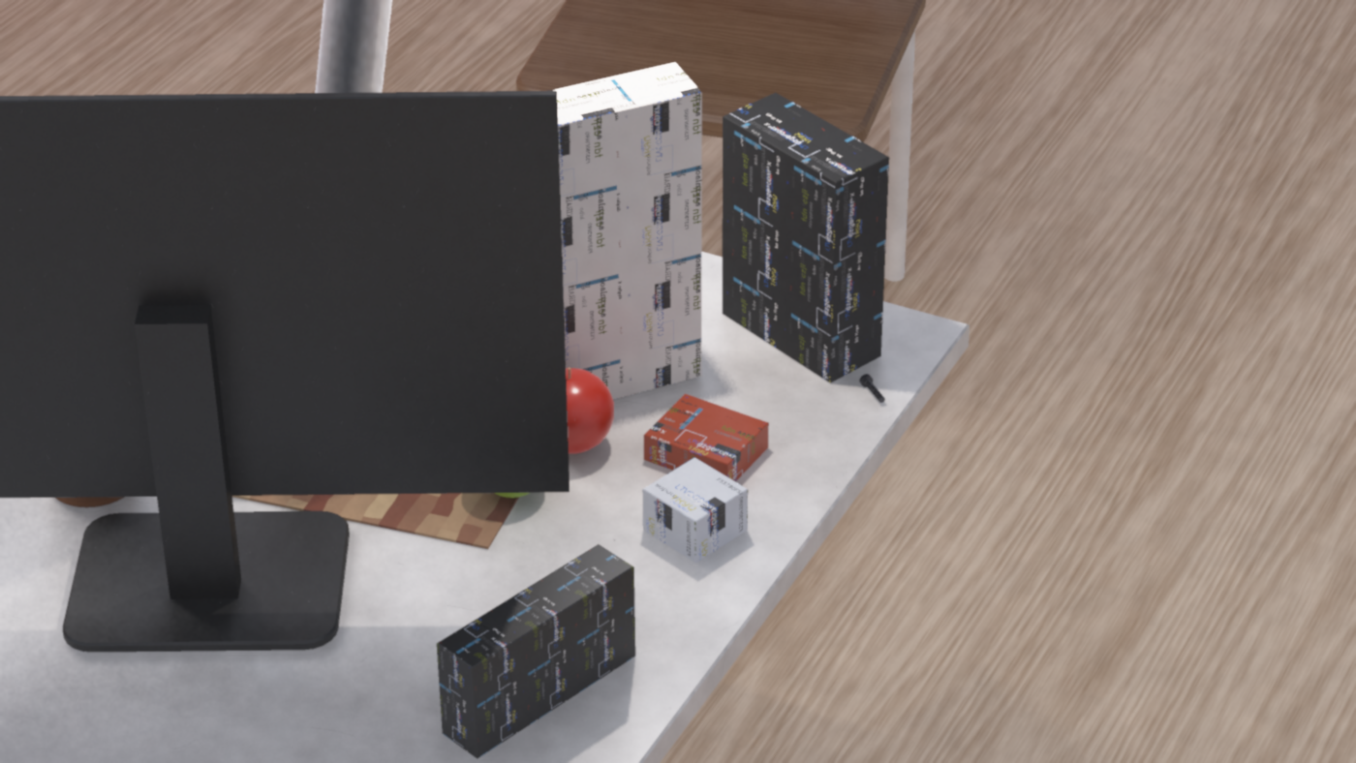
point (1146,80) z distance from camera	4.71 meters.
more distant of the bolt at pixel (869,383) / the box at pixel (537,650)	The bolt.
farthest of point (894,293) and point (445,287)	Point (894,293).
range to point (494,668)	2.34 meters.
